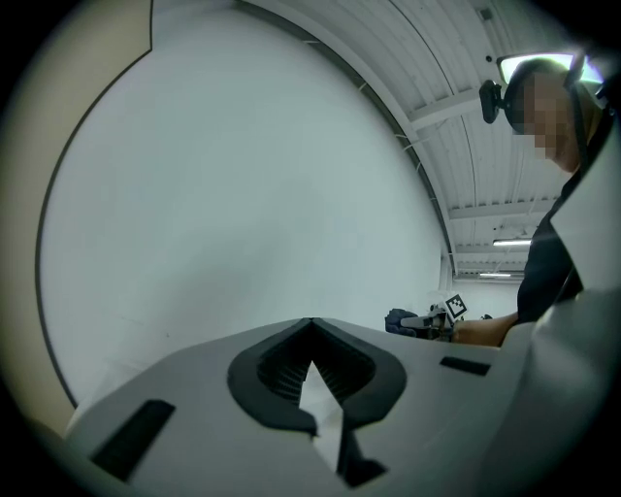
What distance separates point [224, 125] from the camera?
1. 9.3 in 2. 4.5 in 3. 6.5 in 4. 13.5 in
4
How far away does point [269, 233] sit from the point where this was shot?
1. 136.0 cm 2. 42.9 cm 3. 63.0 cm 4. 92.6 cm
2
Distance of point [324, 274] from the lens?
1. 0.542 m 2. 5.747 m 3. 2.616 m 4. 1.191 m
1
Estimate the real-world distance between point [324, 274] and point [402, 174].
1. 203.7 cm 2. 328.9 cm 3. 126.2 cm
3
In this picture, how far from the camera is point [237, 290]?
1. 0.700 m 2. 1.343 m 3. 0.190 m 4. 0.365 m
4
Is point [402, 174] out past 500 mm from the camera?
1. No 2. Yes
2
